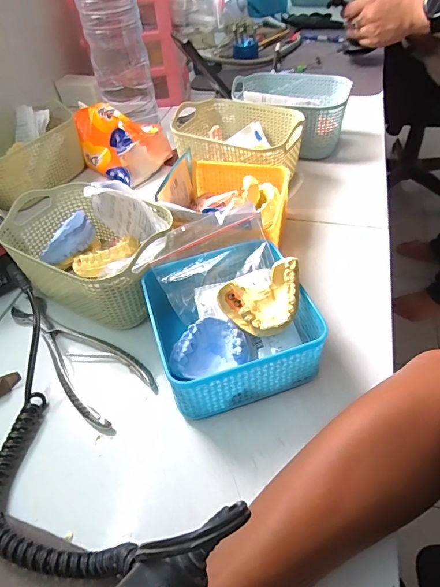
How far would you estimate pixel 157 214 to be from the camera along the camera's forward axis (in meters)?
0.39

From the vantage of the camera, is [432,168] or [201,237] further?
[432,168]

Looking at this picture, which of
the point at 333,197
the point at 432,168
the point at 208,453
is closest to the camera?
the point at 208,453

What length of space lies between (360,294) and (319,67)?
2.137 ft

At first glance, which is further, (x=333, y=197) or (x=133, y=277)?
(x=333, y=197)

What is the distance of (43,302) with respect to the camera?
1.412 ft

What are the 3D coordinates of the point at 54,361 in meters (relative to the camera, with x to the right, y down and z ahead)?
(-0.157, 0.065, 0.369)

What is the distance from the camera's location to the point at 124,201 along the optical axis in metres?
0.41

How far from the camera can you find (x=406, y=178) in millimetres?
1762

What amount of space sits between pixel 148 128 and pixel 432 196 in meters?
1.52

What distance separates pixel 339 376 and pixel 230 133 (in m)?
0.42

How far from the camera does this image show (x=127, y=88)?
0.60 metres

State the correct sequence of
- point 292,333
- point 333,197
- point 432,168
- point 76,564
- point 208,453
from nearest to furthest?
1. point 76,564
2. point 208,453
3. point 292,333
4. point 333,197
5. point 432,168

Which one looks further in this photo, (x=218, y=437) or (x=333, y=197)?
(x=333, y=197)

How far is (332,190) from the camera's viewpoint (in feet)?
1.76

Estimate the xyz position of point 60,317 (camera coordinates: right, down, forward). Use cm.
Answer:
(-16.9, 2.6, 41.4)

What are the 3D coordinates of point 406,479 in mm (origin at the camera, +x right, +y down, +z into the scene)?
(111, 111, 232)

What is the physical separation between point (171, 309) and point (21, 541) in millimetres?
203

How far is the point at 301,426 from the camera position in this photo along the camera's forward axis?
1.038 ft

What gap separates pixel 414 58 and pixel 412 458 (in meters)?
1.54

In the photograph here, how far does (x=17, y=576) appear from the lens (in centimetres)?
25.8

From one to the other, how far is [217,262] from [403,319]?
3.687ft

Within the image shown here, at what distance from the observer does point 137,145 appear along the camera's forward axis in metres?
0.57
